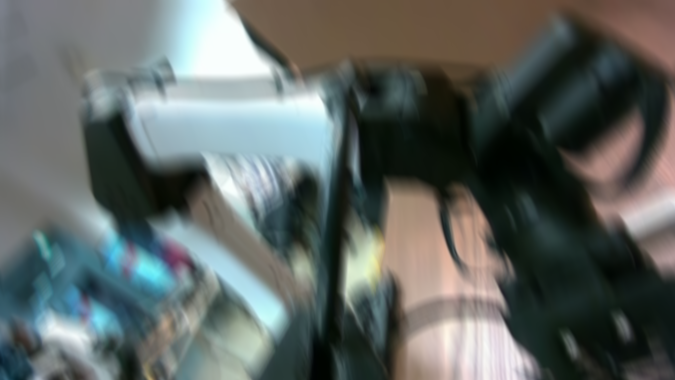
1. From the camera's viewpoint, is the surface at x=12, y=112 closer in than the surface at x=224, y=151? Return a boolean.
False
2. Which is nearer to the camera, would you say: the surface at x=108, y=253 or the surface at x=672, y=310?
The surface at x=672, y=310.
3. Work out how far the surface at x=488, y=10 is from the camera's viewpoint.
Around 685 mm.
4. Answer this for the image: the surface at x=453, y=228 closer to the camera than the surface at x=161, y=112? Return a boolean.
False
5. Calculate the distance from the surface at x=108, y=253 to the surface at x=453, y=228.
Around 1792 mm.
